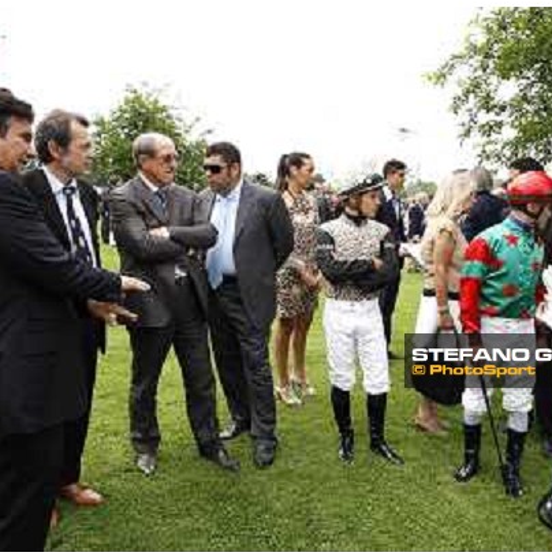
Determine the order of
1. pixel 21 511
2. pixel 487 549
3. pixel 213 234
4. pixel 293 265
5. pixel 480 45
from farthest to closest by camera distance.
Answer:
pixel 480 45 → pixel 293 265 → pixel 213 234 → pixel 487 549 → pixel 21 511

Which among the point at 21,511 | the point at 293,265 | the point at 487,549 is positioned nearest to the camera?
the point at 21,511

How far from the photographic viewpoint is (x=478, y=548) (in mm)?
3170

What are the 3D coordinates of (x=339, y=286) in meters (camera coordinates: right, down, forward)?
(0.38, 0.06, 4.15)

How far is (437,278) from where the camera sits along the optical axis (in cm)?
422

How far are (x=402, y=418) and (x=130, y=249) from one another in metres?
2.39

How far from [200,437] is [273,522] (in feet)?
2.97

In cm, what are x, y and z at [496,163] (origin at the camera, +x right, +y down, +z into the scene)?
(307, -157, 958)

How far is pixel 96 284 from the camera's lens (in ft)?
8.32

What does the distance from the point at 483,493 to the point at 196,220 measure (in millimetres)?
2196

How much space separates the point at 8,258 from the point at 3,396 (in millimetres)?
453

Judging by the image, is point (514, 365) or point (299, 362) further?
point (299, 362)

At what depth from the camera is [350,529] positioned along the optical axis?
337 centimetres

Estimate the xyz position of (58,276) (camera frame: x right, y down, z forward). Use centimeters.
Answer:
(-72, 0, 238)

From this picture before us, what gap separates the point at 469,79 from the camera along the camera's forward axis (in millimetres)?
10971

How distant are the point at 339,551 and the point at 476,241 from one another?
5.49ft

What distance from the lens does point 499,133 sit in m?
10.2

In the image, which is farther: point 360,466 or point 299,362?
point 299,362

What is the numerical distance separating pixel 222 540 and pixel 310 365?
336 centimetres

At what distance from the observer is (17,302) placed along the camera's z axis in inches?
93.0

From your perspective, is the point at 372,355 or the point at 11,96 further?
the point at 372,355

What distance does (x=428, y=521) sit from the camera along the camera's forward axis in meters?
3.44

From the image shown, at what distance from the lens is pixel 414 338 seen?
186 inches
